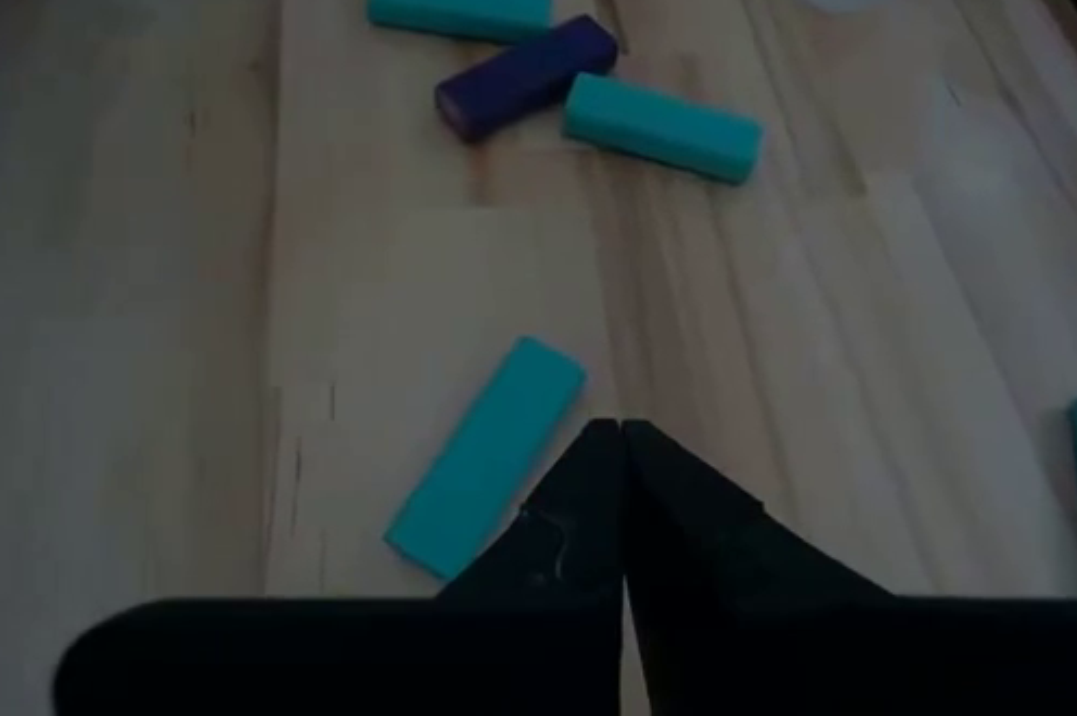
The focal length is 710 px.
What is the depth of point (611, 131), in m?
0.271
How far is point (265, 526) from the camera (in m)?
0.203
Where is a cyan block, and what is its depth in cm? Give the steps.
Location: (624, 118)
Edges: (567, 101), (757, 155)
Size in pixels = √((757 - 567)² + (155 - 101)²) = 198 px
True size ≈ 7.6 cm
Distance = focal length · true size / size in pixels = 710 · 7.6 / 198 = 27.3 cm
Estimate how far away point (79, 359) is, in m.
0.220
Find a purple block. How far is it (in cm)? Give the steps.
Location: (517, 83)
Edges: (513, 46), (542, 107)
Size in pixels = √((542 - 513)² + (107 - 46)²) = 68 px
True size ≈ 2.7 cm
Distance = focal length · true size / size in pixels = 710 · 2.7 / 68 = 28.2 cm
